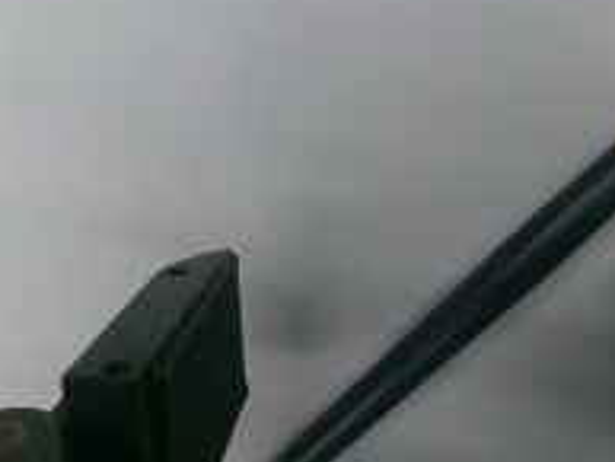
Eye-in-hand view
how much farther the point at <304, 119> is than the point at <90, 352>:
3.9 cm
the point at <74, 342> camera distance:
12.3 cm
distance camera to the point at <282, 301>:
11.4 cm
